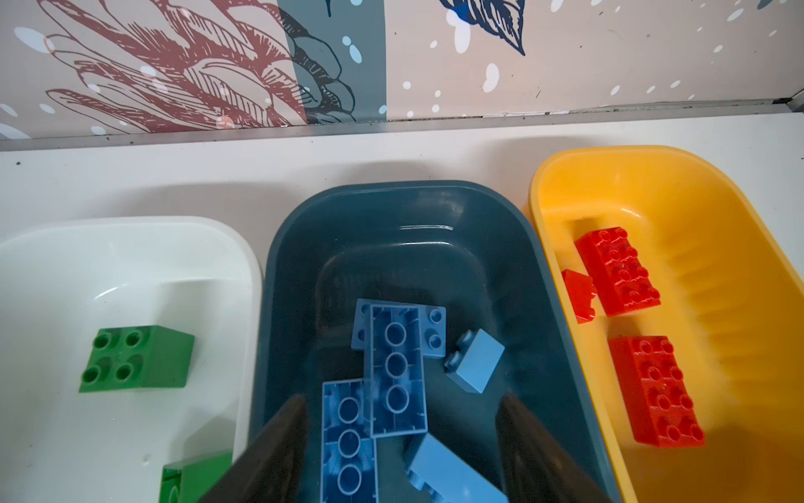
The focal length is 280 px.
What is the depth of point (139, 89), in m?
0.260
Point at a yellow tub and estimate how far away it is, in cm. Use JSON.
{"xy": [730, 313], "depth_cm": 21.1}
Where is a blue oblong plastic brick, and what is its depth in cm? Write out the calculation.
Location: (395, 407)
Edge pixels: (364, 372), (422, 367)
Size in the image = √((422 - 364)² + (372 - 367)²) = 58 px
Real size ≈ 3.5 cm
Distance = focal length · real size / size in the image = 280 · 3.5 / 58 = 16.9 cm
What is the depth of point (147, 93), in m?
0.265
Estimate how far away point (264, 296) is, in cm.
15.2
